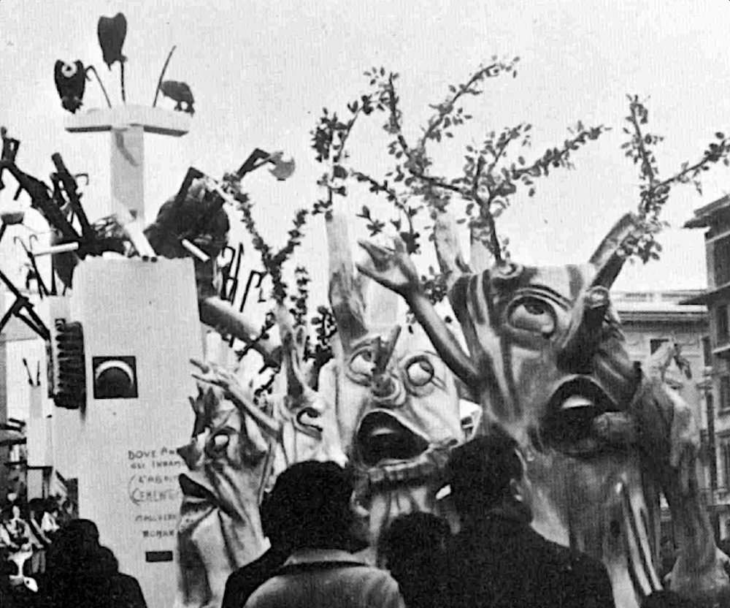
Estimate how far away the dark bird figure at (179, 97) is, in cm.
671.5
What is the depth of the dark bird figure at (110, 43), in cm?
660.9
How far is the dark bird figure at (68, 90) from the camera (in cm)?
675.4
